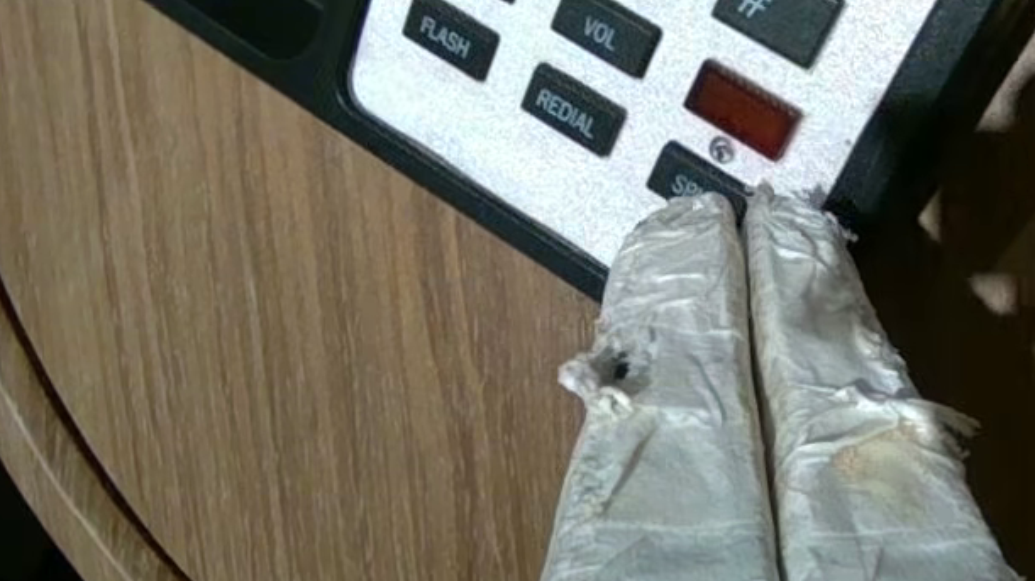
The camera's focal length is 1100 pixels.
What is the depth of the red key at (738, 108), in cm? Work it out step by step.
True span: about 1.5 cm
Opposite edges: (693, 82), (791, 139)
Span in pixels = sqrt((791 - 693)^2 + (139 - 82)^2) = 113 px
Distance = focal length * true span / span in pixels = 1100 * 1.5 / 113 = 14.6 cm
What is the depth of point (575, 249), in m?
0.160
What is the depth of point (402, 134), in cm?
16.7
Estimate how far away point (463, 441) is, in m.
0.210
